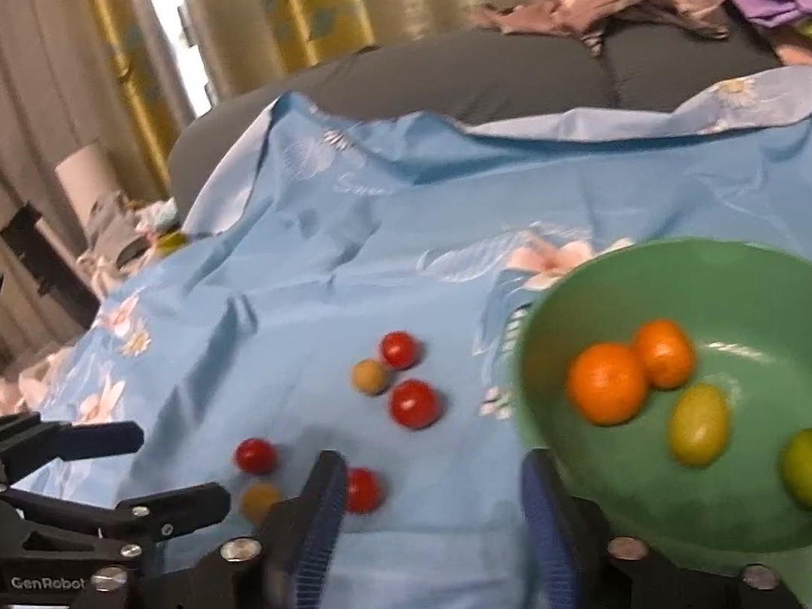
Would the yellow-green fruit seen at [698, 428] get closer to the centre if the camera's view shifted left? No.
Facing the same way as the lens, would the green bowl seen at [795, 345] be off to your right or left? Right.
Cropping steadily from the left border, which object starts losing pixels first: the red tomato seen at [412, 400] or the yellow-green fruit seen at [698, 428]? The red tomato.
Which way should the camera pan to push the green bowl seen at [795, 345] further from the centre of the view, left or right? Left.
